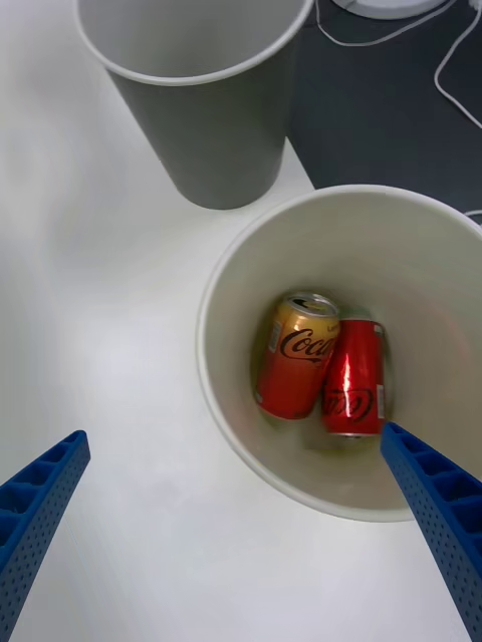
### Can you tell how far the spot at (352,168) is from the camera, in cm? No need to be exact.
About 54 cm from the camera.

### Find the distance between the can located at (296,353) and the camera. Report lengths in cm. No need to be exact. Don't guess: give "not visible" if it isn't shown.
About 35 cm.

